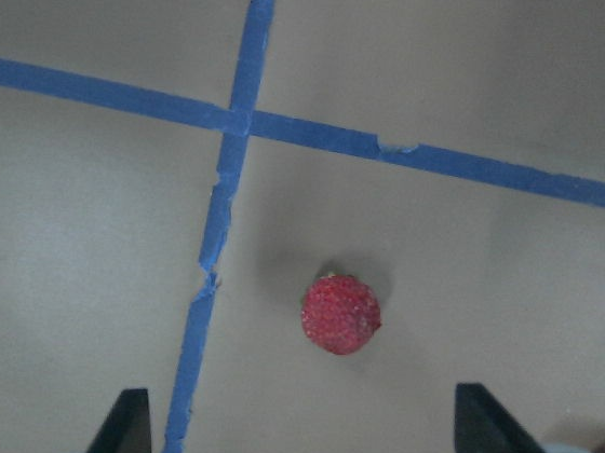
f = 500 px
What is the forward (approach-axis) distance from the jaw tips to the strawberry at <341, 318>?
0.9 in
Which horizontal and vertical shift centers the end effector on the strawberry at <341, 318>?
0.7 in to the right / 0.7 in up
